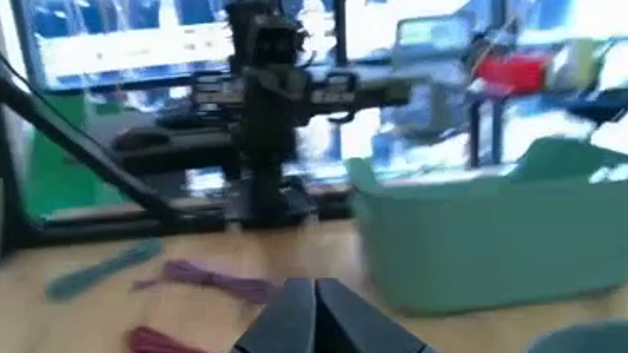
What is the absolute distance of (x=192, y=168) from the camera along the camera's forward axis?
42.52 inches

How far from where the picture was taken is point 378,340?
0.248 feet

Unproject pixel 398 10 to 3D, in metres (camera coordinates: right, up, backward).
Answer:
(0.501, 0.997, -3.365)

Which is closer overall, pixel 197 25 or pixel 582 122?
pixel 582 122

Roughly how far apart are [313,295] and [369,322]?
0.047 feet

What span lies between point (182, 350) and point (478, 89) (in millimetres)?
2329

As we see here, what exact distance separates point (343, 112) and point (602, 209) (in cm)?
26.9

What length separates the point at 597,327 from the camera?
244 millimetres

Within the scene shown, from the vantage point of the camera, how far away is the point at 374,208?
0.484 m

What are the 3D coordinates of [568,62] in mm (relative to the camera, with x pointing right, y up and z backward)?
(1076, 480, -2408)

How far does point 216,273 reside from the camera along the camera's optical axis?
0.590m

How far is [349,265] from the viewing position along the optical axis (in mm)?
621

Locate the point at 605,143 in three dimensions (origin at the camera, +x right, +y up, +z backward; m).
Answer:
(0.303, 0.034, -0.590)

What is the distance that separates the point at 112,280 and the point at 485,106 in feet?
8.200

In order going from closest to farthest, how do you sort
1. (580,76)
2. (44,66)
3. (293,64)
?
(293,64)
(580,76)
(44,66)

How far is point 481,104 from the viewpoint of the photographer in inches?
107.74

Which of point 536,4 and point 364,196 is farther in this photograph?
point 536,4

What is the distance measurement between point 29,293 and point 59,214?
25.6cm

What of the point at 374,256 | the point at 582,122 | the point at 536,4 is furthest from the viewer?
the point at 536,4

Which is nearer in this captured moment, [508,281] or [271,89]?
[508,281]

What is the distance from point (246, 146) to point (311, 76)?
0.556ft

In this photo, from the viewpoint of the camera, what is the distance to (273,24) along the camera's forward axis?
23.98 inches

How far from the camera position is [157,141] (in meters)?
1.059
